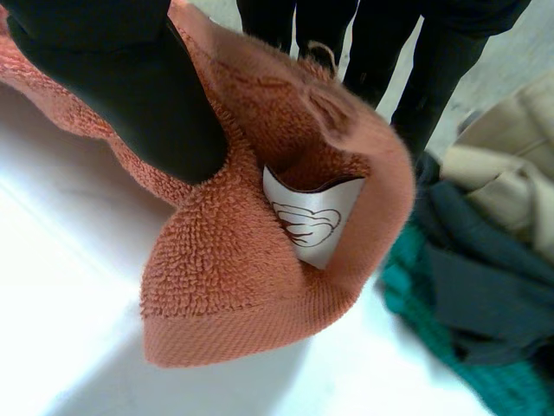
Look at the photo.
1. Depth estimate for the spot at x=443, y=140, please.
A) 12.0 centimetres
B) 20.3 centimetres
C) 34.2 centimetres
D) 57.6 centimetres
D)
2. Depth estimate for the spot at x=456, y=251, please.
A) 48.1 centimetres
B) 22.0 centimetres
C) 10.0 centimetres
B)
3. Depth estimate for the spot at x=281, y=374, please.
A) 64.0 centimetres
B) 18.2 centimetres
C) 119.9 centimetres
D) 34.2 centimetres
B)
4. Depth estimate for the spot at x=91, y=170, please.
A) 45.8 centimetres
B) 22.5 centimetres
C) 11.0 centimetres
B)
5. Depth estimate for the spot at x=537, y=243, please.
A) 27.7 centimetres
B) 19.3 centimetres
B)
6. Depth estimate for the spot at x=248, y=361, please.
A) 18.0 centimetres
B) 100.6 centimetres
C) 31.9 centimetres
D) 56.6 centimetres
A)
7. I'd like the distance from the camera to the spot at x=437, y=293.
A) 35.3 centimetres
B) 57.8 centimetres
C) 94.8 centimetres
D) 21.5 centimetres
D)
